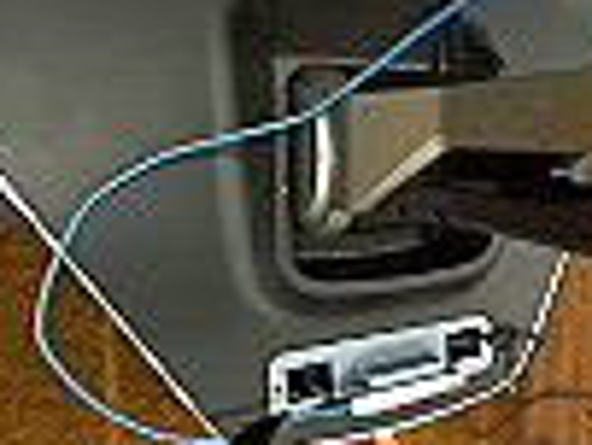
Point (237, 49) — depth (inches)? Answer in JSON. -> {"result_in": 15.6}
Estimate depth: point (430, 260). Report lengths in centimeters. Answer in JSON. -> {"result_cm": 46.7}
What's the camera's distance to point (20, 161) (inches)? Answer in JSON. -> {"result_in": 14.4}
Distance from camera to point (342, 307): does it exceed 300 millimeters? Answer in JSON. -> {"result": true}
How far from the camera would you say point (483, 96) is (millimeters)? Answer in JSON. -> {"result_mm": 228}
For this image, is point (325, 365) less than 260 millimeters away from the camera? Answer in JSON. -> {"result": false}
